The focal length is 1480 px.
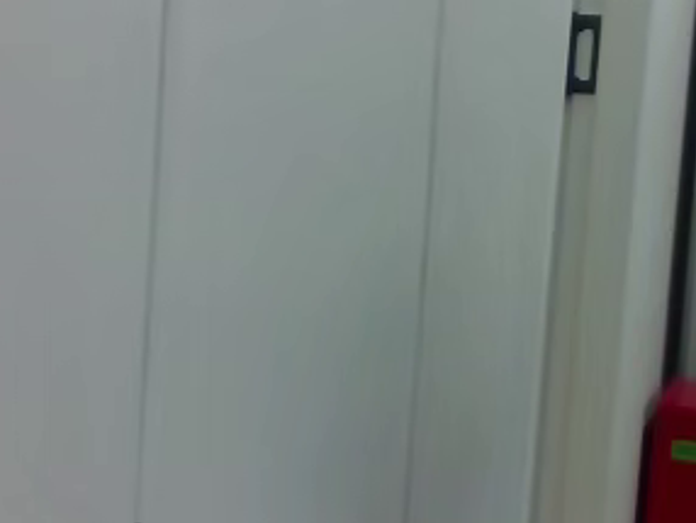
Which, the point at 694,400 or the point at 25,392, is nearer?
the point at 25,392

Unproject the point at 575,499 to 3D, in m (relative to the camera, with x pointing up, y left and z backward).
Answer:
(-0.307, -0.292, -1.895)

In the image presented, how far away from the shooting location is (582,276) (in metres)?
1.871

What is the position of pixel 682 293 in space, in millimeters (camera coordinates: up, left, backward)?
(-55, -581, -2561)

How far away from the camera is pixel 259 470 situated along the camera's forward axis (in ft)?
2.097

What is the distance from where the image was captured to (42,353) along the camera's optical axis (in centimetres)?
46.1

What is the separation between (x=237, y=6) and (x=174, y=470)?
0.182 metres

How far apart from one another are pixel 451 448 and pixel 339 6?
34.9cm

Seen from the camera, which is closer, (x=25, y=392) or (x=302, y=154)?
(x=25, y=392)

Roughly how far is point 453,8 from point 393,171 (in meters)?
0.137

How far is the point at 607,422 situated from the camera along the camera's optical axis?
1.879 m

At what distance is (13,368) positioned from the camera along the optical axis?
1.462ft

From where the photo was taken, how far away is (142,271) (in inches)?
20.61

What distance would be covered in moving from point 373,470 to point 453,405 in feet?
0.500

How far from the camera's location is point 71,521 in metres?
0.487

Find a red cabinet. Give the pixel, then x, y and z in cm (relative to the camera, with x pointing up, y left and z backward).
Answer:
(692, 512), at (-40.3, -55.3, -237.0)

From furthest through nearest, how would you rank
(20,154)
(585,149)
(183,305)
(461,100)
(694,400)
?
(694,400), (585,149), (461,100), (183,305), (20,154)

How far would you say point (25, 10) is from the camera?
1.439 feet
